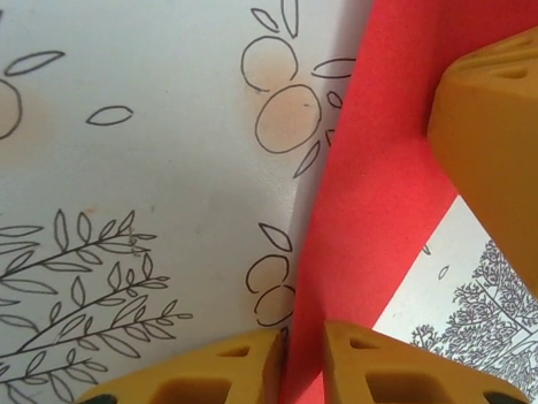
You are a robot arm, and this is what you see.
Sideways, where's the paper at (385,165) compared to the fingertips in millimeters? 17 mm right
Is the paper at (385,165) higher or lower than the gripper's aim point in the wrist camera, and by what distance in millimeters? 36 mm up
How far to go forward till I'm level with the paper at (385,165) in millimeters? ~10 mm
